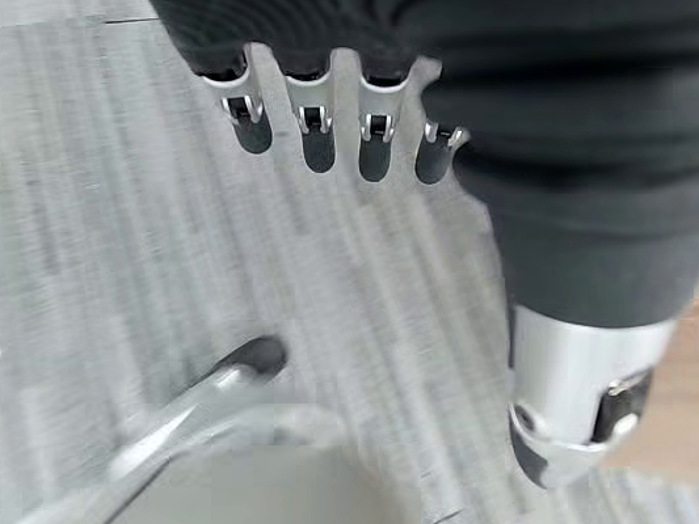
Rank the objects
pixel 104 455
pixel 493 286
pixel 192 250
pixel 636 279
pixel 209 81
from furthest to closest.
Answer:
pixel 493 286
pixel 192 250
pixel 104 455
pixel 209 81
pixel 636 279

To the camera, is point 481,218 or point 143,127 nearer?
point 143,127

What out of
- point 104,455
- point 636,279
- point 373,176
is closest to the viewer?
point 636,279

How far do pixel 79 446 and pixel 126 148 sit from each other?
421 millimetres

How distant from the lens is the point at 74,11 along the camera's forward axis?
0.67m

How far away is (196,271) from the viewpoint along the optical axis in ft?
2.00

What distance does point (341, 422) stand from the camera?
0.62 meters

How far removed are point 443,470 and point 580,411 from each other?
2.179 ft

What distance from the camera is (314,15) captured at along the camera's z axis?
0.245 feet

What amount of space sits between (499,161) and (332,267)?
62.6cm

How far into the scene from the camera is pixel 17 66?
2.018 feet

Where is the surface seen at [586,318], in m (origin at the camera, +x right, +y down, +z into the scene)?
(0.036, 0.009, 0.063)

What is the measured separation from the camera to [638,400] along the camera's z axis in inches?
2.70

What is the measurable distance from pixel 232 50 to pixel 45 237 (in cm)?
59.8

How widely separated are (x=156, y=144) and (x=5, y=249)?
0.817 feet

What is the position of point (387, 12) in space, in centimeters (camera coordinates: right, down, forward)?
(0.6, -3.7, 6.3)

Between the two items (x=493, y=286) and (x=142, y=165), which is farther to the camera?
(x=493, y=286)

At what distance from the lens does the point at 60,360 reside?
1.724 feet

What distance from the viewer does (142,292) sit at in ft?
1.90

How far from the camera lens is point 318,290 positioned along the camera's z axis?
0.67 m

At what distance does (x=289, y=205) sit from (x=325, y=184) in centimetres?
8.2

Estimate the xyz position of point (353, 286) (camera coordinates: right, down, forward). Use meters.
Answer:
(0.007, 0.041, 0.690)
